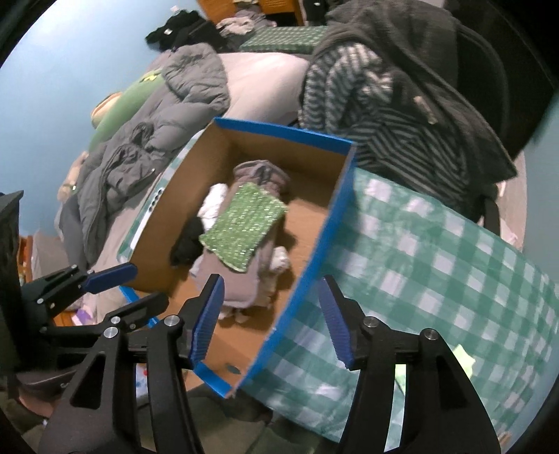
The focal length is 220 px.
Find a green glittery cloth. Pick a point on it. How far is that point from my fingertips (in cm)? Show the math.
Where the fingertips would meet: at (272, 285), depth ≈ 12.9 cm
Green glittery cloth: at (239, 229), depth ≈ 26.7 cm
Ahead = object depth - fingertip depth = 26.7 - 12.9 = 13.8 cm
Right of the fingertips ≈ -3.9 cm
Down from the fingertips ≈ -3.3 cm
Total distance = √(ahead² + right² + down²) = √(13.8² + (-3.9)² + (-3.3)²) = 14.7 cm
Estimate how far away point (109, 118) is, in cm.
106.5
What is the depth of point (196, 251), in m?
0.327
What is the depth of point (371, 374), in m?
0.050
